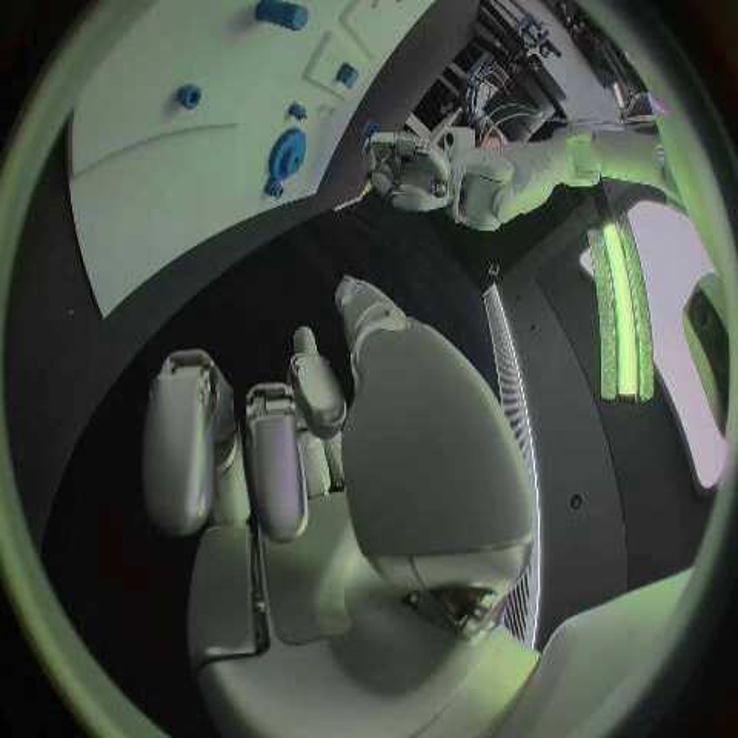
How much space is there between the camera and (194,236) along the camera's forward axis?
0.526ft

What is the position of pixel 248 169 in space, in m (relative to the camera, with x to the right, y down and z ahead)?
(-0.129, -0.178, 0.170)

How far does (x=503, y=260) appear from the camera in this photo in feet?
8.04

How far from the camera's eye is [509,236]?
7.642 feet

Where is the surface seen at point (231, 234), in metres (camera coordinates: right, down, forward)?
(-0.182, -0.148, 0.229)

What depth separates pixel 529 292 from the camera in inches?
79.11

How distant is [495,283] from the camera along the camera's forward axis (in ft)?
8.50

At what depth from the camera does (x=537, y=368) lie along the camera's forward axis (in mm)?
1500

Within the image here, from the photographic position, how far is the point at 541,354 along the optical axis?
4.971ft

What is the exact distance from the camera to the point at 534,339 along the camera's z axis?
65.91 inches

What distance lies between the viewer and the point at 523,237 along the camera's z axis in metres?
2.29
